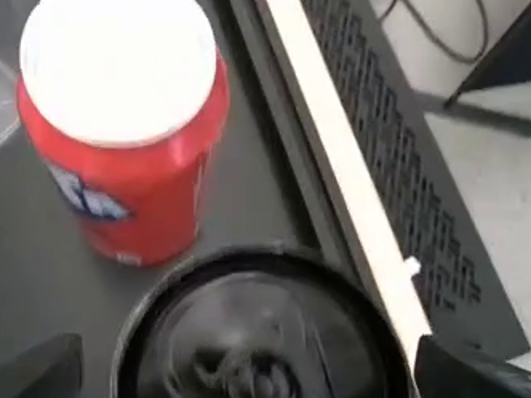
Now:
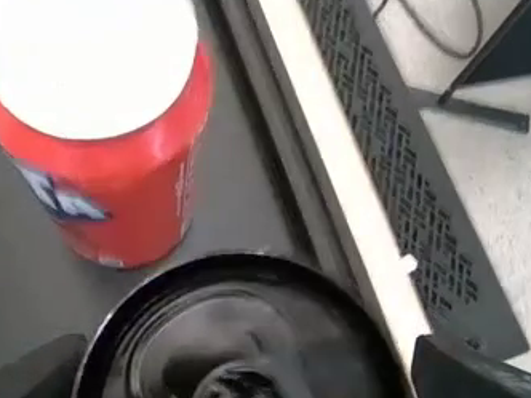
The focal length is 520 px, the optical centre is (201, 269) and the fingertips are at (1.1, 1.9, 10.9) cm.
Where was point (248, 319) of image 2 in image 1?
[264, 307]
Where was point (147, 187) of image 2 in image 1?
[168, 190]
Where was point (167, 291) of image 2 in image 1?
[190, 281]
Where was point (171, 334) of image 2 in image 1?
[198, 318]
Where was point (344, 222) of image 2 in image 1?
[348, 222]
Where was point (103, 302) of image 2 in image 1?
[120, 297]
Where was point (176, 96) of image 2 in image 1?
[198, 109]
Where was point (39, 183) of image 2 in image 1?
[69, 184]
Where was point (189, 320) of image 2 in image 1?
[213, 306]
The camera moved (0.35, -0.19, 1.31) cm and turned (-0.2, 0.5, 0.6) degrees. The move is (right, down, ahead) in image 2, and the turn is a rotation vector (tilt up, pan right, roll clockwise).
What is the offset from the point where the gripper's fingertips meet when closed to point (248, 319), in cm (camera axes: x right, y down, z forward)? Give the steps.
In image 1: (264, 307)
Lens distortion: small
With the camera's turn undone = (264, 307) rotated by (0.2, -0.5, -0.6) degrees = (260, 305)
Disparity in y = 305 - 319 = -14 px
Pixels from centre = 305 - 269 = 36 px
Depth = (focal length * move down - pixels from centre * move ahead) / disparity = (520 * (-0.19) - 36 * 1.31) / (-14) = (-98.8 - 47.16) / (-14) = -145.96 / (-14) = 10.4 cm
Right of the camera = (x - centre x) * depth / focal length = (248 - 201) * 10.4 / 520 = 0.9 cm
Down from the camera = (y - centre y) * depth / focal length = (319 - 269) * 10.4 / 520 = 1.0 cm
Offset = (right, down, depth) - fingertips = (0.9, 1.0, 10.4) - (1.1, 1.9, 10.9) = (-0.2, -0.9, -0.5) cm
Between the fingers? yes
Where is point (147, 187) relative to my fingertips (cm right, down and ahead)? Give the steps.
In image 1: (168, 190)
Lens distortion: small
With the camera's turn undone = (168, 190) rotated by (0.2, -0.5, -0.6) degrees = (163, 188)
Disparity in x = 163 - 147 = 16 px
Pixels from centre = 163 - 201 = -38 px
Depth = (focal length * move right - pixels from centre * move ahead) / disparity = (520 * 0.35 - (-38) * 1.31) / 16 = (182 - (-49.78)) / 16 = 231.78 / 16 = 14.5 cm
Right of the camera = (x - centre x) * depth / focal length = (147 - 201) * 14.5 / 520 = -1.5 cm
Down from the camera = (y - centre y) * depth / focal length = (187 - 269) * 14.5 / 520 = -2.3 cm
Offset = (right, down, depth) - fingertips = (-1.5, -2.3, 14.5) - (1.1, 1.9, 10.9) = (-2.6, -4.2, 3.6) cm
Between the fingers? no
